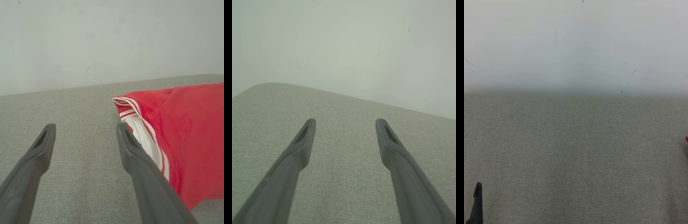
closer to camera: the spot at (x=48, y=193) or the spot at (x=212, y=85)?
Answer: spot at (x=48, y=193)
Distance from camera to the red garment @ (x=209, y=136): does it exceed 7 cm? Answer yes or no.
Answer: yes
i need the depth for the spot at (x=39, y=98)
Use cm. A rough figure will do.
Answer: 39
